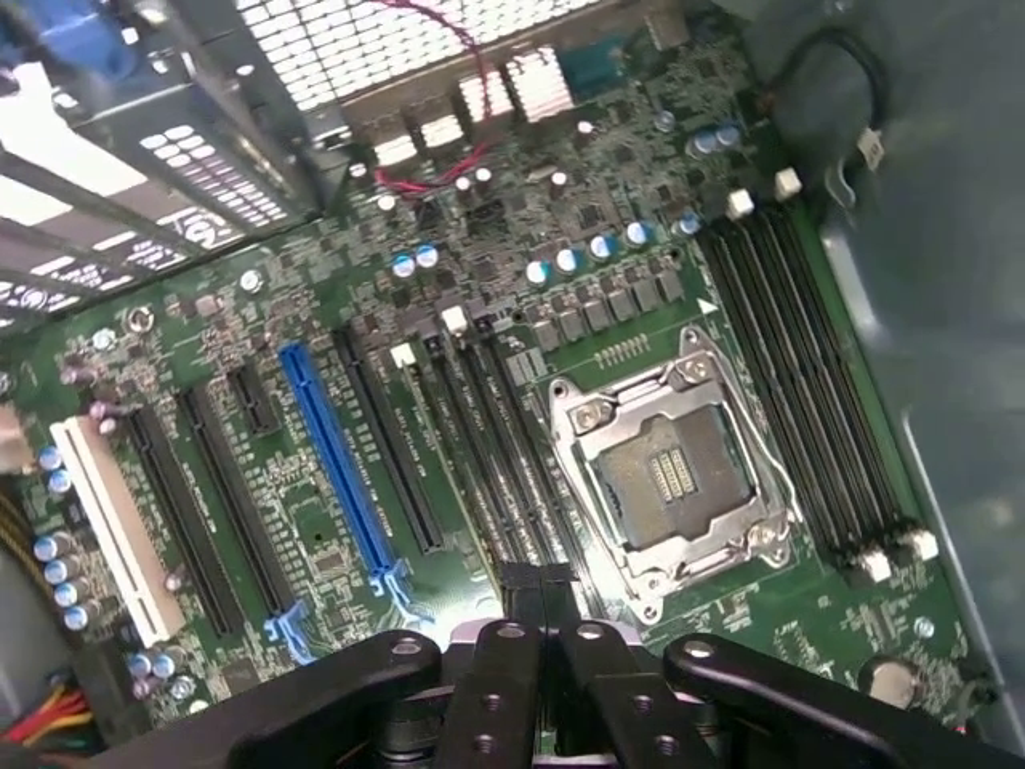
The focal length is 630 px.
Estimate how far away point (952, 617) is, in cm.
25.9
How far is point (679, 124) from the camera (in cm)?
24.9
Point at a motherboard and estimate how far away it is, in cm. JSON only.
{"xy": [578, 356], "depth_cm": 24.7}
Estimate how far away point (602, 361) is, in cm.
24.8
